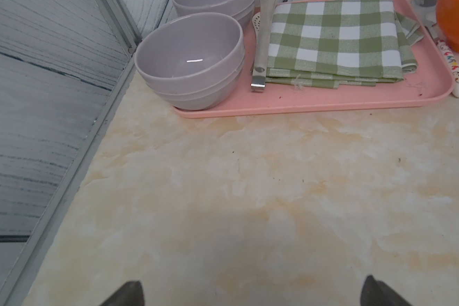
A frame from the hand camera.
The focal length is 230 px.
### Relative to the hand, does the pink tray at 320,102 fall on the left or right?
right

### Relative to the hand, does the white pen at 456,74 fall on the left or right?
right

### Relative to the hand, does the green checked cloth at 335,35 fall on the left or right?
right

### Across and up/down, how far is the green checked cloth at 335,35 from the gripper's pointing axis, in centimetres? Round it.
11 to the right / 8 up

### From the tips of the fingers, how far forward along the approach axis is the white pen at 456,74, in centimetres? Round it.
18

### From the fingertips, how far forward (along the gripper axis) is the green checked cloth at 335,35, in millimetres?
252

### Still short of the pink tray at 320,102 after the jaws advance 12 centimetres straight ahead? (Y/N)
Y

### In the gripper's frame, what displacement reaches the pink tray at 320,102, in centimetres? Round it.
8 to the right / 2 up / 18 forward

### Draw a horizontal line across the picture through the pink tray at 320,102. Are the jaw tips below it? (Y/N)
Y

